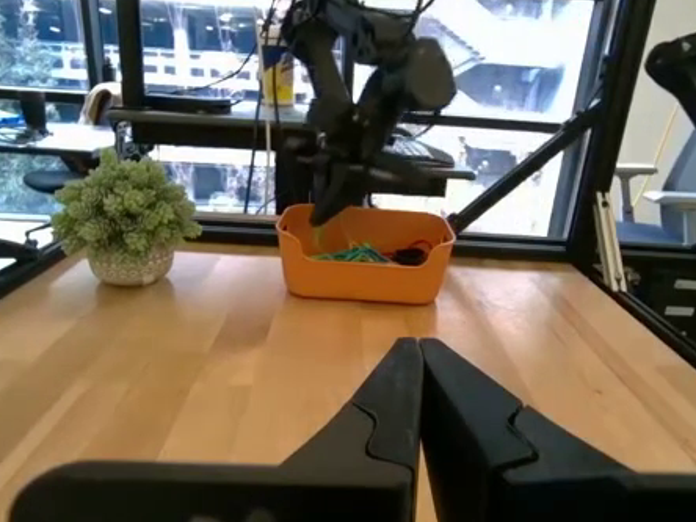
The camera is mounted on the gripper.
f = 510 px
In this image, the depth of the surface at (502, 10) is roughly 236.3 cm.
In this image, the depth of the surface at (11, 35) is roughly 265.4 cm.
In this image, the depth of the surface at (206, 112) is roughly 111.1 cm.
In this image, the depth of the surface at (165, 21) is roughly 284.3 cm.
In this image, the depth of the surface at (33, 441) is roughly 33.9 cm.
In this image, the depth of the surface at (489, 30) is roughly 238.3 cm.
